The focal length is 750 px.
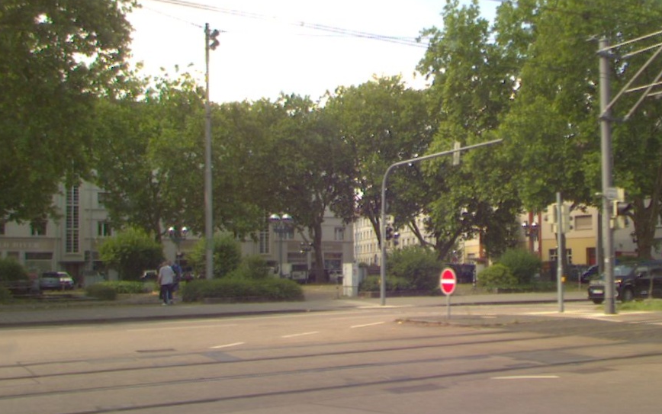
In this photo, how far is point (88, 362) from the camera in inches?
443

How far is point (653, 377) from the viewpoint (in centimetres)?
900

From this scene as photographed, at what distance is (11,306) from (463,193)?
35053 millimetres

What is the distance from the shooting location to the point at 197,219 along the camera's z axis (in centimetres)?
5807

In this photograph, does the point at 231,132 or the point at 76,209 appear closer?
the point at 231,132

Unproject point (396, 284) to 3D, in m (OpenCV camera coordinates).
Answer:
(3.26, 3.64, 36.36)

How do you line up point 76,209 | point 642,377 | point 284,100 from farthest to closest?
point 76,209 > point 284,100 > point 642,377

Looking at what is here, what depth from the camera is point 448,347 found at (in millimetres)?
12732

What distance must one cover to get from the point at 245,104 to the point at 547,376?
183 ft

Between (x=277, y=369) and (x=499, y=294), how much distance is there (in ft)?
96.3

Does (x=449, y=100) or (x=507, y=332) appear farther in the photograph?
(x=449, y=100)

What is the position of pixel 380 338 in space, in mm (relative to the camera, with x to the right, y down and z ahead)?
(983, 2474, 14513)

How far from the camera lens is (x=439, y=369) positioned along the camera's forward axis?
10.1m

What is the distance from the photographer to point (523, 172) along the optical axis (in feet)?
148

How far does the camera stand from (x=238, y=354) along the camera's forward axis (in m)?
12.2

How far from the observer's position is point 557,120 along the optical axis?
1730 inches

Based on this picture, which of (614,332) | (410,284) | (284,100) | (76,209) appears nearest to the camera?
(614,332)

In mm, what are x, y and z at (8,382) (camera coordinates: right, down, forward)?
(-3913, 2064, 9350)

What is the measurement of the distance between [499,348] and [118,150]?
193 ft

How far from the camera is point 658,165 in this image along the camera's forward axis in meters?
47.3

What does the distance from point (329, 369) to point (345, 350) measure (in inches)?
87.0

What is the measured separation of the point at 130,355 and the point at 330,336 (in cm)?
446

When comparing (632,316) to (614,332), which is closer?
(614,332)
